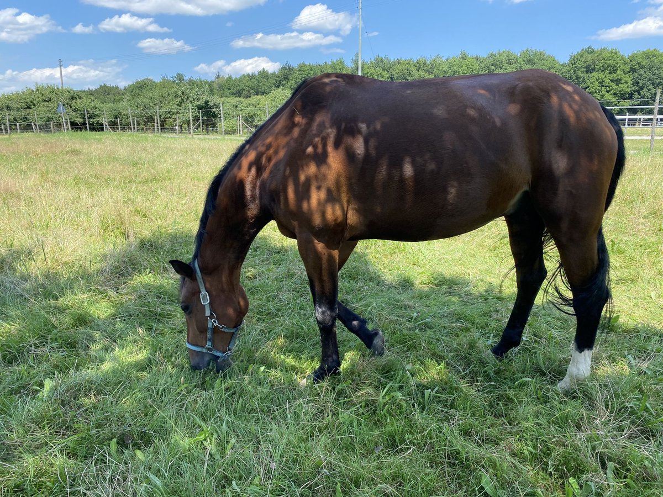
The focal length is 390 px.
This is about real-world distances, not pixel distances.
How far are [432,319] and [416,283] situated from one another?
941mm

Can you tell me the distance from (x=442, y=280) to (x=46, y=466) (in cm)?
394

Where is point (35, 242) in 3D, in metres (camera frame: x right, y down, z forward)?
(-3.72, -0.07, 4.86)

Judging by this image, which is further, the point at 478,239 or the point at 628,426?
the point at 478,239

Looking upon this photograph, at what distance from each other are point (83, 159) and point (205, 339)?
11.5 metres

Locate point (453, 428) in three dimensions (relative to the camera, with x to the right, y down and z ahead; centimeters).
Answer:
(72, 107, 229)

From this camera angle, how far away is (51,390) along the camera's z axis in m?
2.63

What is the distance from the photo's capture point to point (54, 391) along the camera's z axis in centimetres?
262

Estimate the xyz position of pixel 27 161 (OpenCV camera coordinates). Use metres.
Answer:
(-8.45, -2.42, 10.78)

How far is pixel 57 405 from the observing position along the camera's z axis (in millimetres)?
2477

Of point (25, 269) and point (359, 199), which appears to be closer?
point (359, 199)

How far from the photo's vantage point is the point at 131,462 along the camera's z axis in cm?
210

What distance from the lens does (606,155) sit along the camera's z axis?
7.96 feet

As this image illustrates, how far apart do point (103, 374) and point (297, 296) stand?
1957 millimetres

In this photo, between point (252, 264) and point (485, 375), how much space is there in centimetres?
314

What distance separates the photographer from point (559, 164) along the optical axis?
7.89 feet

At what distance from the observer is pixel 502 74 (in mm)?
2723

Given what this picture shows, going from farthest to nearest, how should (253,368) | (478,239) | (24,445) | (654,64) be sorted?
(654,64) → (478,239) → (253,368) → (24,445)

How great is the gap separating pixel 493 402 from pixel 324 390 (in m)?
1.14

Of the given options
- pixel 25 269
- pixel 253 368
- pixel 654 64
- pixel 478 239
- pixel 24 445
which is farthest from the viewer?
pixel 654 64

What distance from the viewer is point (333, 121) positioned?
8.42 feet

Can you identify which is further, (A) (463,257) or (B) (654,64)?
(B) (654,64)

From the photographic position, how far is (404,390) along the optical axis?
2701mm
